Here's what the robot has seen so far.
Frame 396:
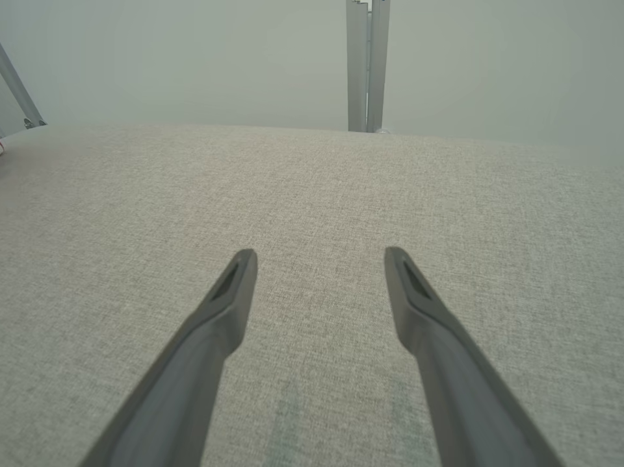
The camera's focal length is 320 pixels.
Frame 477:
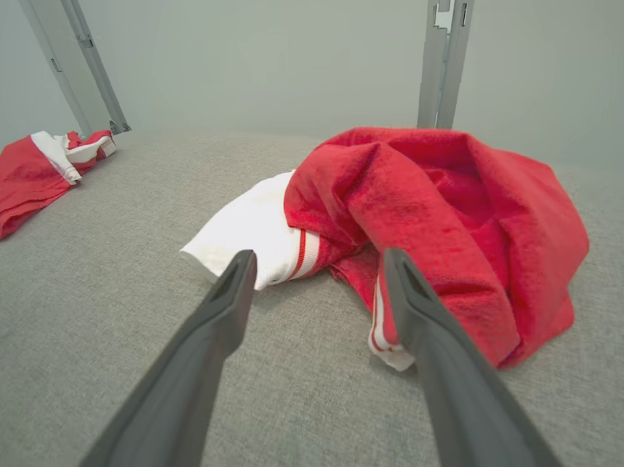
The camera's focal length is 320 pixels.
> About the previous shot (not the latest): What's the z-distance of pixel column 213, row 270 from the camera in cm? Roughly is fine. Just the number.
20
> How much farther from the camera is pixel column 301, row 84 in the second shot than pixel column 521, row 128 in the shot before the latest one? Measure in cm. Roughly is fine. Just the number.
14
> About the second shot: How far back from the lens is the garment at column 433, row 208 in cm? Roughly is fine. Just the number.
15
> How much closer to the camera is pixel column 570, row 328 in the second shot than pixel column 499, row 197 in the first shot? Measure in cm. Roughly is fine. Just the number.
6
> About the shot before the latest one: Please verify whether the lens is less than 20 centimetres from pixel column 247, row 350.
Yep.
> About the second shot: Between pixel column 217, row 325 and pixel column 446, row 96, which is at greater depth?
pixel column 446, row 96
